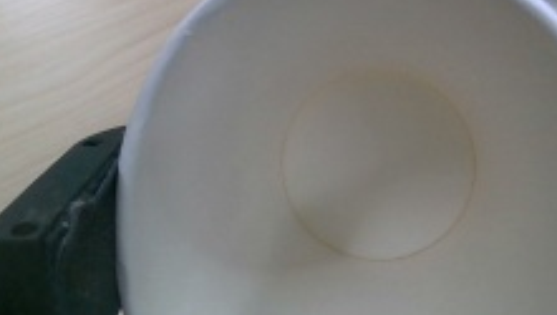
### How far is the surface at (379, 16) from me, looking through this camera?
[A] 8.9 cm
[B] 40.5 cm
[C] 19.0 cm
[A] 8.9 cm

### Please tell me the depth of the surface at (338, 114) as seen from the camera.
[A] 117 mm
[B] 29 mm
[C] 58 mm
[A] 117 mm

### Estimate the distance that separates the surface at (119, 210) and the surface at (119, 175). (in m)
0.005 m

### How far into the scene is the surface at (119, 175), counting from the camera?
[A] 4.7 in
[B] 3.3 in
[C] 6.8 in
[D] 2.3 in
[B] 3.3 in

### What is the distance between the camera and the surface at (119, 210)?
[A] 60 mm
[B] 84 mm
[B] 84 mm

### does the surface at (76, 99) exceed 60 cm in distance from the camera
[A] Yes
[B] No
[B] No

